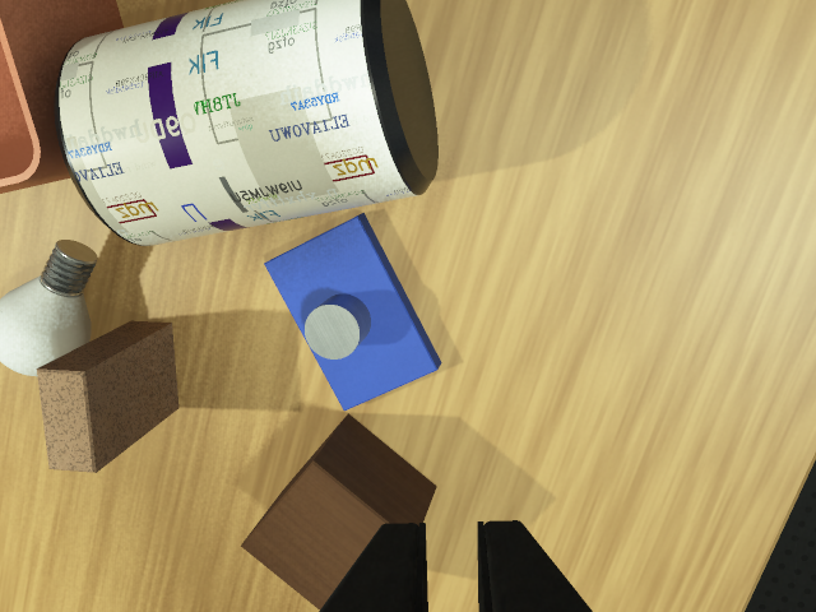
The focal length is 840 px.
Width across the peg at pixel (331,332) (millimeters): 21 millimetres
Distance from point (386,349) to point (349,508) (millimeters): 63 millimetres
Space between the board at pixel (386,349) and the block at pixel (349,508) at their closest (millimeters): 4 millimetres
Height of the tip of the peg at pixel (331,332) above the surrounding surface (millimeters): 17 millimetres
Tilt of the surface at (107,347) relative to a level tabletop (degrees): 90°
